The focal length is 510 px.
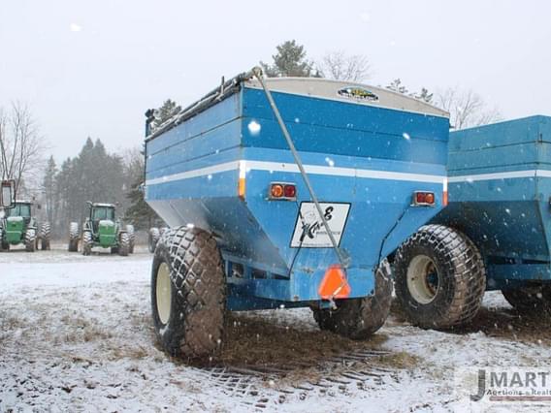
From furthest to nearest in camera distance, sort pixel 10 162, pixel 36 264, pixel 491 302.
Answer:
pixel 10 162 > pixel 36 264 > pixel 491 302

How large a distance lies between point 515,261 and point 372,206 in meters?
2.79

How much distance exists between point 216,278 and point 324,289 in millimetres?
917

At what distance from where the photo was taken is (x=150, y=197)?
6505 mm

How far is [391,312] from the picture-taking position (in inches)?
280

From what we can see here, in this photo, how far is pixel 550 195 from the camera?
5.30 meters

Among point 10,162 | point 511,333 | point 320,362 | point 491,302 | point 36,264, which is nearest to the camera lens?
point 320,362

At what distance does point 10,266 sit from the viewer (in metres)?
12.9

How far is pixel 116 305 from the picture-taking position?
23.3 feet

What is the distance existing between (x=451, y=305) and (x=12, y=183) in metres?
5.63

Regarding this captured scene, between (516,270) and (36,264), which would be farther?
(36,264)

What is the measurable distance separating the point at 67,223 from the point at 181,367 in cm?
6301

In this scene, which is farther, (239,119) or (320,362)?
(320,362)

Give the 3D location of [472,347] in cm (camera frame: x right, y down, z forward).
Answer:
(195, 139, 505)

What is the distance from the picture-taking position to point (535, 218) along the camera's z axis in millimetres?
5371

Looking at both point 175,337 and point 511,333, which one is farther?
point 511,333

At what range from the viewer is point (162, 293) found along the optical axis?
508 centimetres

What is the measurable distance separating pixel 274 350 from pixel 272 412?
1506 mm

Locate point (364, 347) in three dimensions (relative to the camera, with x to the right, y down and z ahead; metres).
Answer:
(0.88, 1.41, 5.10)

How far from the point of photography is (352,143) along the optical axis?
4.28m

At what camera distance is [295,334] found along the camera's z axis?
562 cm

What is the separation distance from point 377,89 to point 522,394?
2.69m

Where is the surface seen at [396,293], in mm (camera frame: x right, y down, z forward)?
(1573, 1131, 6671)
